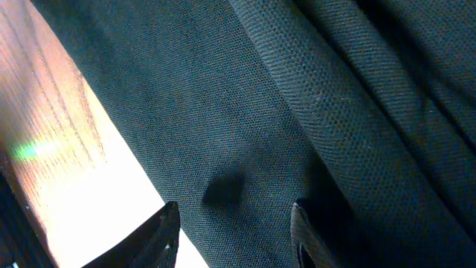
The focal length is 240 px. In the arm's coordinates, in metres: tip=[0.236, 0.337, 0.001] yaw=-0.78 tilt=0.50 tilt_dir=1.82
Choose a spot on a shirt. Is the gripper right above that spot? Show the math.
Shirt: pixel (349, 112)
Where the gripper would land: (243, 212)
Error right in the image ≈ 0.037 m
Error up in the image ≈ 0.045 m
Image right, in the arm's axes = (cos(yaw), sin(yaw)) = (cos(-0.78), sin(-0.78)) = (0.711, -0.703)
Image up, in the arm's axes = (-sin(yaw), cos(yaw)) = (0.703, 0.711)
Move = error right × image right + error up × image up = 0.037 × (0.711, -0.703) + 0.045 × (0.703, 0.711) = (0.058, 0.006) m
Goal = tip + move = (0.236, 0.337) + (0.058, 0.006) = (0.294, 0.343) m
Length of the move = √(0.058² + 0.006²) = 0.058 m
Lined up (within 0.02 m)? 0.058 ≥ 0.02, so no
